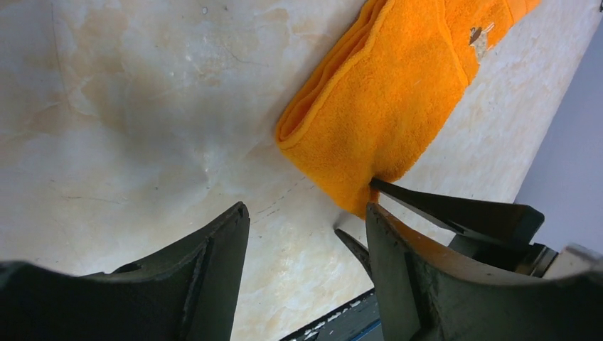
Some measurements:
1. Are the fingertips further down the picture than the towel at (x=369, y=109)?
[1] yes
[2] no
1
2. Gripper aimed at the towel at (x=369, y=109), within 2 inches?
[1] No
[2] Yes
2
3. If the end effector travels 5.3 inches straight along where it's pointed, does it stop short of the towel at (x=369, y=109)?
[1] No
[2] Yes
1
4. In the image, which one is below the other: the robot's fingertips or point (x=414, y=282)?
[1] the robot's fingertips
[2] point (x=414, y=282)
2
